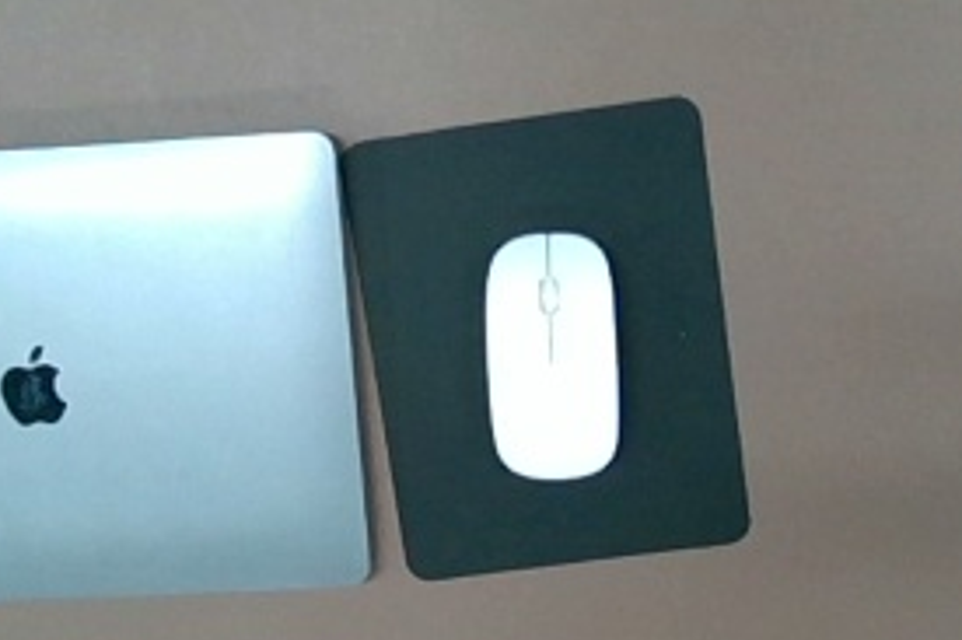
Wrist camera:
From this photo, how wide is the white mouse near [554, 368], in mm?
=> Approximately 57 millimetres.
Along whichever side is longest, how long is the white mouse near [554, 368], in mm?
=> Approximately 113 millimetres.
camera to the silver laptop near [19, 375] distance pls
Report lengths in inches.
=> Approximately 25 inches.
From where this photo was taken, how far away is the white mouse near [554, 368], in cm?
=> Approximately 61 centimetres.
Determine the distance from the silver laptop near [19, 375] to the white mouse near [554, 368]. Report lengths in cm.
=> Approximately 25 centimetres.
